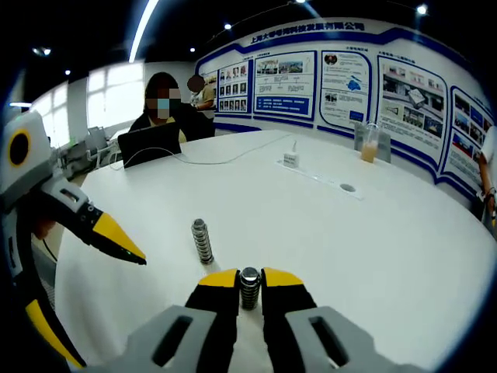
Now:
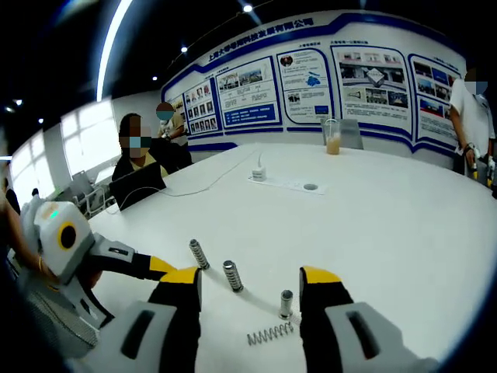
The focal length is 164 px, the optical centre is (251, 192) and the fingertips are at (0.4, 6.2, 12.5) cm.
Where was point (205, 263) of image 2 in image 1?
[208, 255]
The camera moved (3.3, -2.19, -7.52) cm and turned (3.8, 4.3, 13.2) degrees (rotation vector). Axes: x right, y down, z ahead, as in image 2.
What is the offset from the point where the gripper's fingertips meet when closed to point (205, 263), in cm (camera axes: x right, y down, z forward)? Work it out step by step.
Same point in image 1: (208, 255)
Lens distortion: too large to triangulate
Estimated depth ≈ 23.4 cm
Right of the camera ≈ -7.3 cm
Down from the camera ≈ 11.2 cm
From the fingertips = (right, down, depth) - fingertips = (-7.3, 11.2, 23.4) - (0.4, 6.2, 12.5) = (-7.7, 5.0, 10.9) cm
Between the fingers? no
